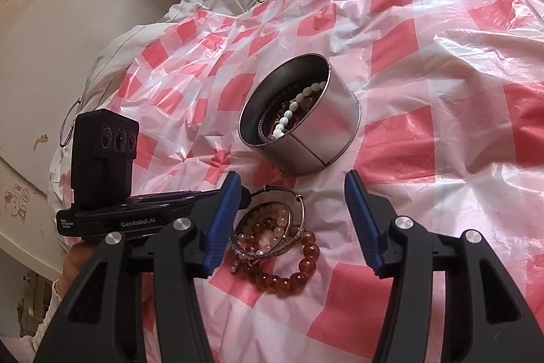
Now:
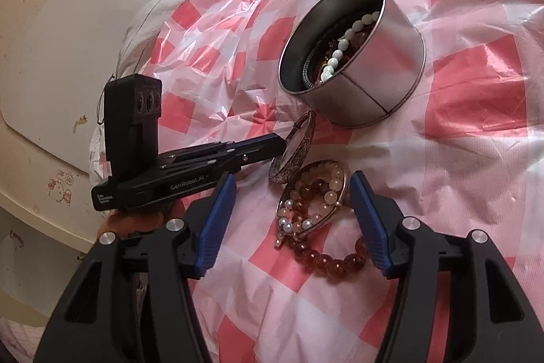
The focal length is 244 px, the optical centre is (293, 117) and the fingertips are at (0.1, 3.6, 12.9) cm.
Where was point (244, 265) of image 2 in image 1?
[205, 287]
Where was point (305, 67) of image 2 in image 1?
[261, 122]
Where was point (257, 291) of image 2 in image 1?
[218, 308]
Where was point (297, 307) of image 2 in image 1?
[254, 318]
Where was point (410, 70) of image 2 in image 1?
[345, 132]
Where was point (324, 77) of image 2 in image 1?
[276, 134]
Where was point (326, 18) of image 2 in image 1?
[281, 81]
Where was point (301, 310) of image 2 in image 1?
[257, 320]
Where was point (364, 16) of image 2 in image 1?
[313, 84]
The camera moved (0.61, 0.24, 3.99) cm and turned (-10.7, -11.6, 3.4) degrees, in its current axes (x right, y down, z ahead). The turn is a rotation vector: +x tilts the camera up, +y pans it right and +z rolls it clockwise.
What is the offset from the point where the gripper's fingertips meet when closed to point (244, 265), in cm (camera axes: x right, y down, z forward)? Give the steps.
Match in image 1: (205, 287)
Lens distortion: too large to triangulate
Depth by eye ≈ 16.5 cm
Right of the camera ≈ -3.9 cm
Down from the camera ≈ 11.6 cm
Offset = (right, down, depth) − fingertips = (-3.9, 11.6, 16.5) − (0.1, 3.6, 12.9) = (-4.0, 8.0, 3.6) cm
Between the fingers? no
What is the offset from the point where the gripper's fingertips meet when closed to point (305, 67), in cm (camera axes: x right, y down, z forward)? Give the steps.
Match in image 1: (261, 122)
Lens distortion: too large to triangulate
Depth by eye ≈ 19.3 cm
Right of the camera ≈ 1.0 cm
Down from the camera ≈ -4.1 cm
Offset = (right, down, depth) − fingertips = (1.0, -4.1, 19.3) − (0.1, 3.6, 12.9) = (0.9, -7.7, 6.4) cm
Between the fingers? no
